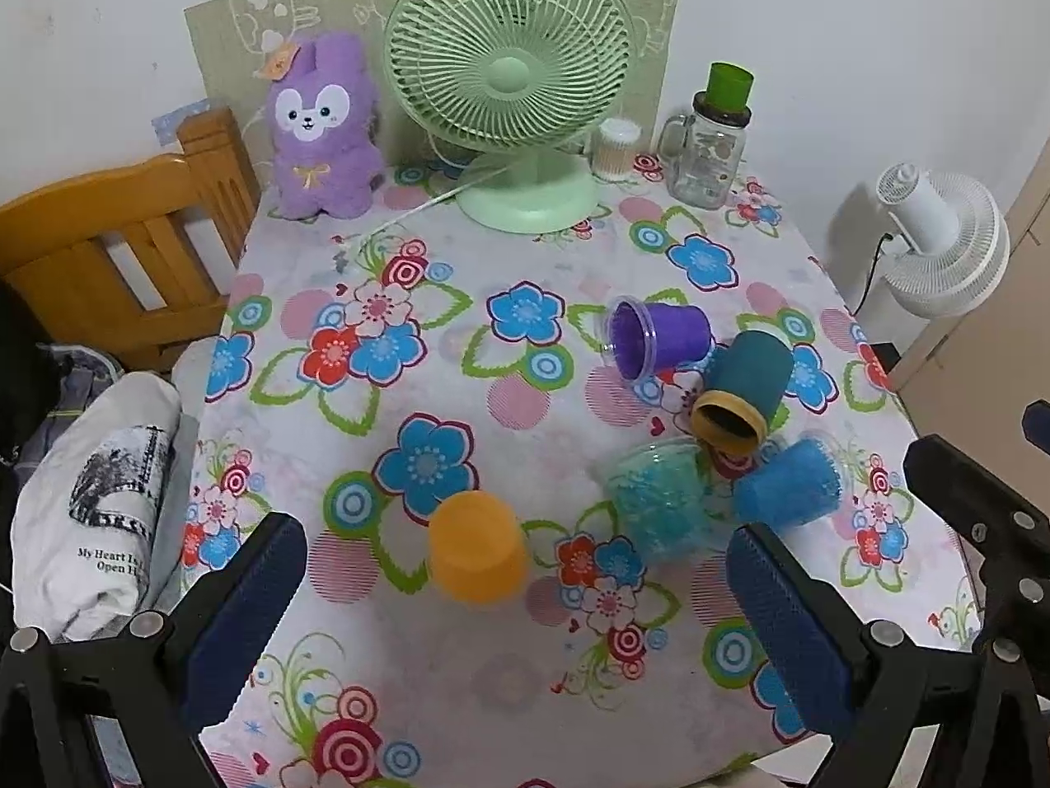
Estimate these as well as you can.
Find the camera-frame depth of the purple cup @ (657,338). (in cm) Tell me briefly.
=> The purple cup @ (657,338) is at a depth of 39.6 cm.
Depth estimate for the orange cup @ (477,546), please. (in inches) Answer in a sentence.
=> The estimated depth of the orange cup @ (477,546) from the camera is 11.4 in.
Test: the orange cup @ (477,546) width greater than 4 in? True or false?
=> false
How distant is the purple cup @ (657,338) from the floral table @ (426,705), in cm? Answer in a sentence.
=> Measured point to point, the floral table @ (426,705) and the purple cup @ (657,338) are 33.0 cm apart.
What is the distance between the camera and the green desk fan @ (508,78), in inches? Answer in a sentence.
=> In this image, the depth of the green desk fan @ (508,78) is roughly 14.4 in.
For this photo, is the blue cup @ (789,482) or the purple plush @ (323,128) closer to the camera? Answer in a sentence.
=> Of the blue cup @ (789,482) and the purple plush @ (323,128), the shallower in depth is the blue cup.
